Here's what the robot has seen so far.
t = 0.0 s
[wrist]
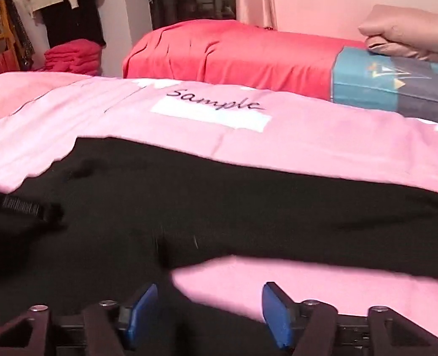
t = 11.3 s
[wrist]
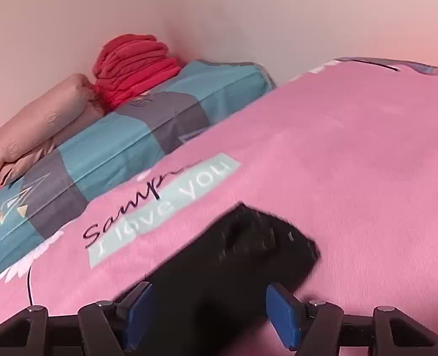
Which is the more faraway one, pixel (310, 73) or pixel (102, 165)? pixel (102, 165)
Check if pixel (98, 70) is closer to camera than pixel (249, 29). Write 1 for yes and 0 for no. 0
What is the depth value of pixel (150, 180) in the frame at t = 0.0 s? approx. 13.4 in
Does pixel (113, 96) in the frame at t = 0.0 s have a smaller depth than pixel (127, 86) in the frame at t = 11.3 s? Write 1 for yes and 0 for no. 1
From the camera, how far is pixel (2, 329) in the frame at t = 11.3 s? approx. 2.5 in
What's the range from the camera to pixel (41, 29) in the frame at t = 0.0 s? approx. 72.9 in
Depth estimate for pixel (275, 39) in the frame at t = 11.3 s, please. approx. 32.2 in
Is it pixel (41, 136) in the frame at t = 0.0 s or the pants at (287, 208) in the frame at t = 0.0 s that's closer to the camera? the pants at (287, 208) in the frame at t = 0.0 s
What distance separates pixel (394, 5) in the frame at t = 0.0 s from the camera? approx. 41.6 in
